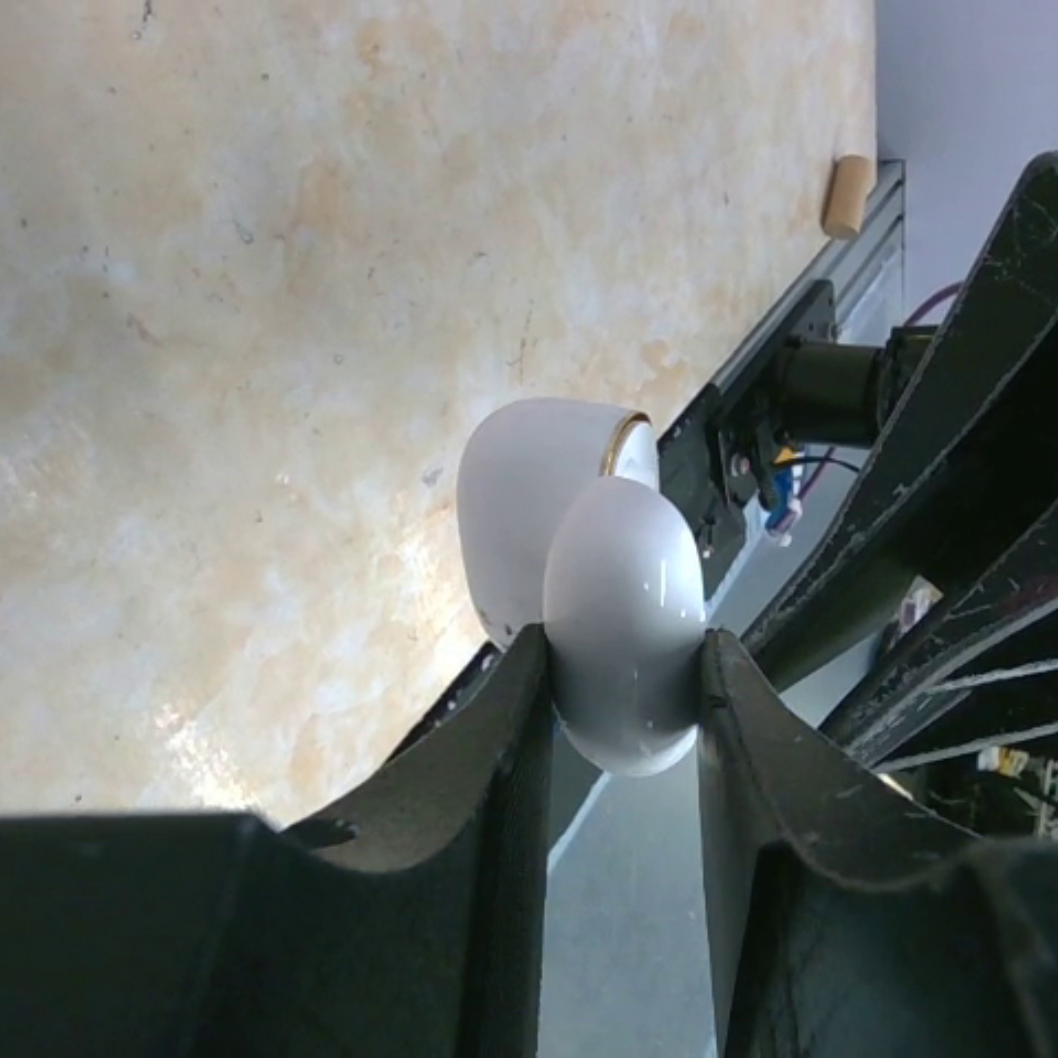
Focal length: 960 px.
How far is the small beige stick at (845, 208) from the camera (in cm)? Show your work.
Actual size ≈ 5.9 cm
Endpoints: (838, 239), (859, 158)
Size in the image = sqrt((859 - 838)^2 + (239 - 158)^2) = 84 px
Distance = focal length * actual size / size in the image = 960 * 5.9 / 84 = 67.4 cm
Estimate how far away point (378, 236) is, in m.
0.29
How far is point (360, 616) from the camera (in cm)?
30.9
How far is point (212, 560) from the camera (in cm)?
25.4
